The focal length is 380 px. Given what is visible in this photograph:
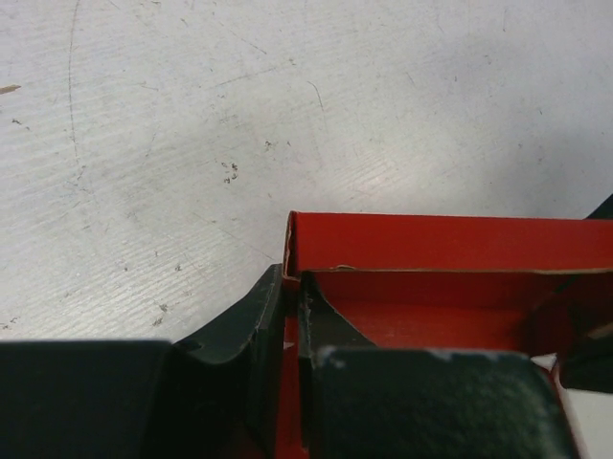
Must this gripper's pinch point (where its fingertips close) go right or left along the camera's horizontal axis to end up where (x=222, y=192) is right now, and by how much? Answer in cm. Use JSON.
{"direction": "left", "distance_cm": 3.7}

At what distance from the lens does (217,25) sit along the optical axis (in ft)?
0.703

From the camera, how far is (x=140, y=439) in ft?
0.094

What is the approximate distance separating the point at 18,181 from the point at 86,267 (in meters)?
0.050

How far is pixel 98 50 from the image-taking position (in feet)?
0.630

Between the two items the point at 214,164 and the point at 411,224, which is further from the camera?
the point at 214,164

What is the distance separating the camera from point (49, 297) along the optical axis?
0.162m

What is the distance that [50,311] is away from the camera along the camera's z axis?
16.1cm

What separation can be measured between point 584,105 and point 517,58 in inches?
2.57

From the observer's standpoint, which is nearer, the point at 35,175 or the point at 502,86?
the point at 35,175

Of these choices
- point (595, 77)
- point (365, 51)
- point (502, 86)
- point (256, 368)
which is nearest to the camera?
point (256, 368)

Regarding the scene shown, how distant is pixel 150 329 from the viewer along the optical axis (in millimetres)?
170

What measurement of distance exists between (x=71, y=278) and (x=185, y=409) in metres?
0.158

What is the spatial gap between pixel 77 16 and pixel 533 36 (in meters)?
0.312

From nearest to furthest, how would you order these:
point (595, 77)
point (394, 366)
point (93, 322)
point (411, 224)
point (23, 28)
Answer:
point (394, 366) < point (411, 224) < point (93, 322) < point (23, 28) < point (595, 77)

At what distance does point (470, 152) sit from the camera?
24.4 cm

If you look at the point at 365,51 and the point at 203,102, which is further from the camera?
the point at 365,51

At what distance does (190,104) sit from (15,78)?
0.080 meters

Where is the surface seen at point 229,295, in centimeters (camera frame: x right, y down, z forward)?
(-3.6, 3.0, 18.2)

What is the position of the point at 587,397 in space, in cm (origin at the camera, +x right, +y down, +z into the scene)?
(17.1, 9.9, 22.4)

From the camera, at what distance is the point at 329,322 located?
0.296 ft

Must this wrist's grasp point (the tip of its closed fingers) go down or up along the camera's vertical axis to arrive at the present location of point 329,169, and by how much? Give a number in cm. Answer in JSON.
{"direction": "up", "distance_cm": 5.3}

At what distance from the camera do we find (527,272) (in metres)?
0.118

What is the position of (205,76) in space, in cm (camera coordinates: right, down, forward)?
(-5.4, -8.6, 20.5)

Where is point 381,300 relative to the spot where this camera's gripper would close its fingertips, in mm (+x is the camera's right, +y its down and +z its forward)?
(40, 14, 23)

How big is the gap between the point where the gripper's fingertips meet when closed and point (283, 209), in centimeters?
5.9

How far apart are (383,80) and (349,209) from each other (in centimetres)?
9.2
